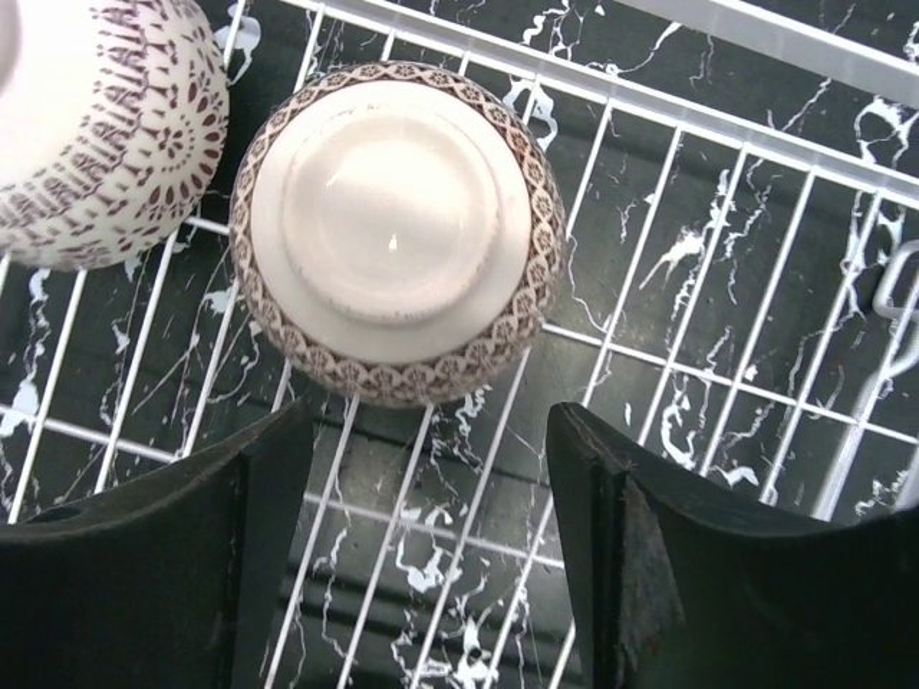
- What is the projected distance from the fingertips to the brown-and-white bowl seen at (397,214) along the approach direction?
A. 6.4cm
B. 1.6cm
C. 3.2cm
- C
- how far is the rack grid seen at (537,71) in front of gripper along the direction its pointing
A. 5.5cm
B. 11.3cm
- B
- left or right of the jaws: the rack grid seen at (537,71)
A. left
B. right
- B
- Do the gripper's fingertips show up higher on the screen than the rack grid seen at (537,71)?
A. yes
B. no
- B
